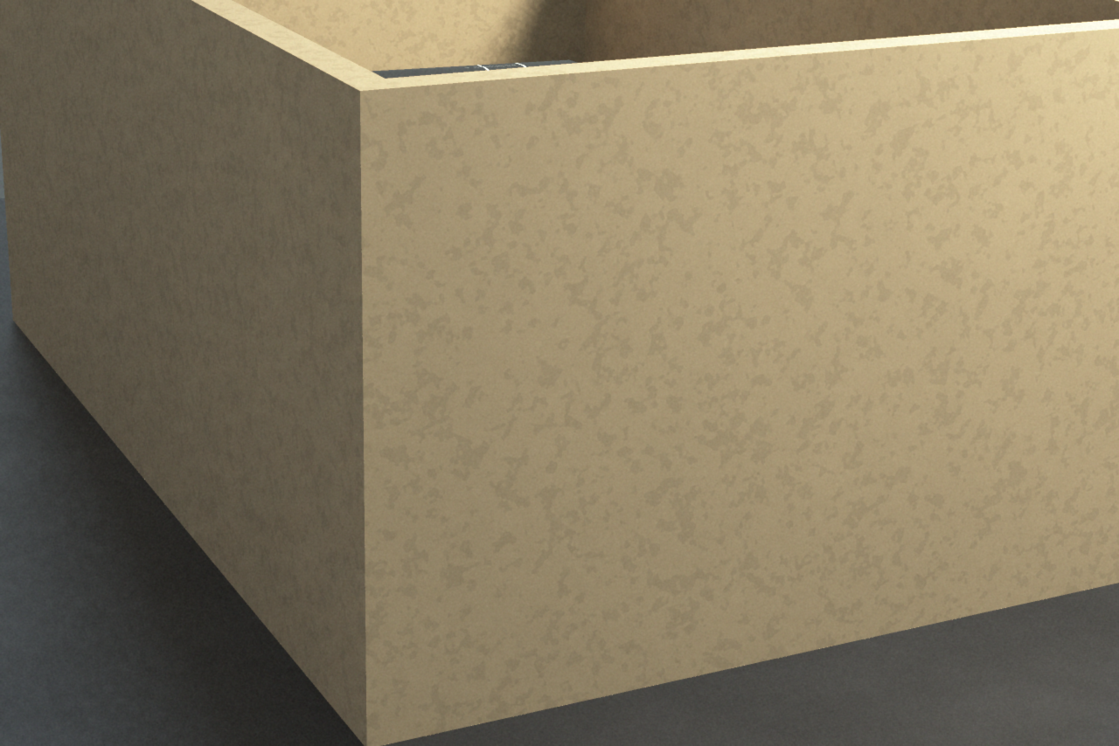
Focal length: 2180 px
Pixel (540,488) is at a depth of 55.5 centimetres.
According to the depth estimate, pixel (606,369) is 55.3 centimetres from the camera.
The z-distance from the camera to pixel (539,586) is 56.4 centimetres.
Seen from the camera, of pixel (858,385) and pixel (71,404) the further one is pixel (71,404).
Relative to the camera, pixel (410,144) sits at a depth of 50.9 centimetres.
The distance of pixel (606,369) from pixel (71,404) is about 30.0 centimetres.
